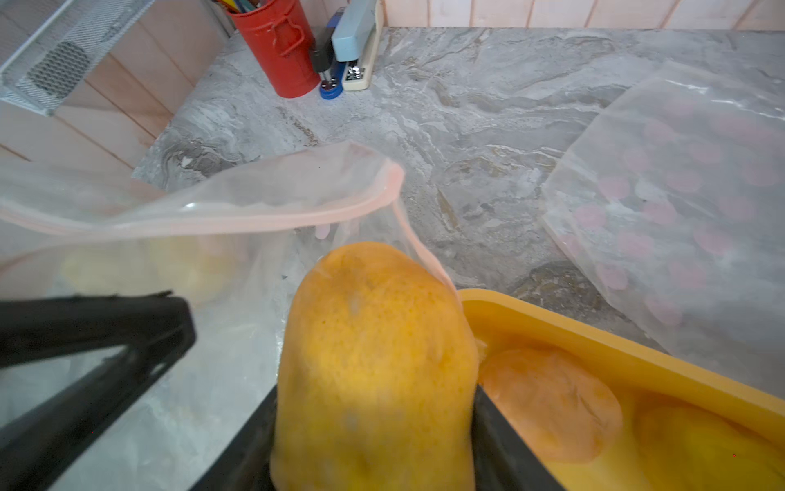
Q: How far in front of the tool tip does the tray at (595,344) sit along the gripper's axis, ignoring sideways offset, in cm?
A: 6.2 cm
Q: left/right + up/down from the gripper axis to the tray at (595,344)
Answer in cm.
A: right 13.3 cm, then down 3.9 cm
